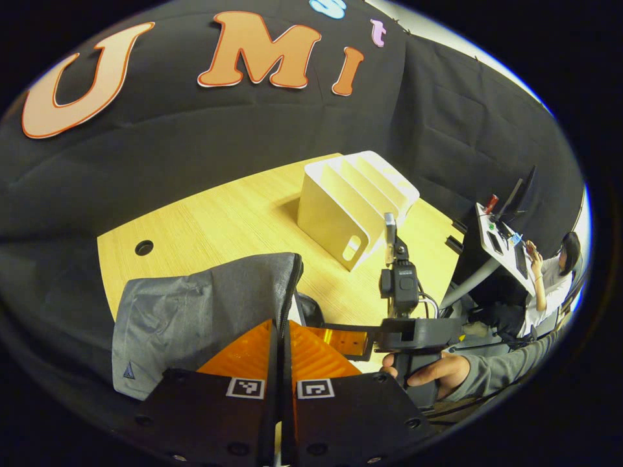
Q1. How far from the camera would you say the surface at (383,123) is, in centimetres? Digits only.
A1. 113.9

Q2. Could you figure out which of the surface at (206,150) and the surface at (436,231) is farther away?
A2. surface at (436,231)

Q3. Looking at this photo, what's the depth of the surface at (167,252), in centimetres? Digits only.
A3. 44.2

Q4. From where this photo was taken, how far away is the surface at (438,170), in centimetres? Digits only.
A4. 111.8

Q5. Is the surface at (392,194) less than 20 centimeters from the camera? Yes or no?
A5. No

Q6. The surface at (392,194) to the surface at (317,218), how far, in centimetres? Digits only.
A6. 24.9

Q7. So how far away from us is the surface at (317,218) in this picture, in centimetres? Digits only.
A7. 53.0

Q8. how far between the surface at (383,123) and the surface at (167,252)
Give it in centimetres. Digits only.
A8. 141.9

